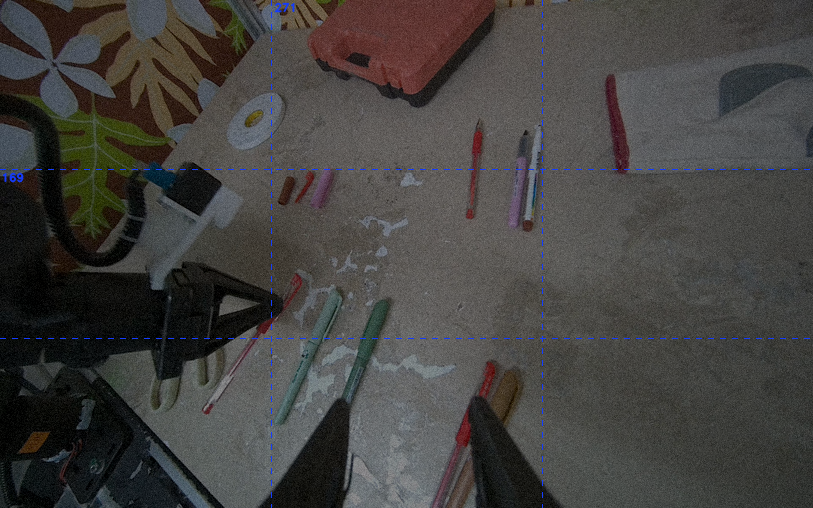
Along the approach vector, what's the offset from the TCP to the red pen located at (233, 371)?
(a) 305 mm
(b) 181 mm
b
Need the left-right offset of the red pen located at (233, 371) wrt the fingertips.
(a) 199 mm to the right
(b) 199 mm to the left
b
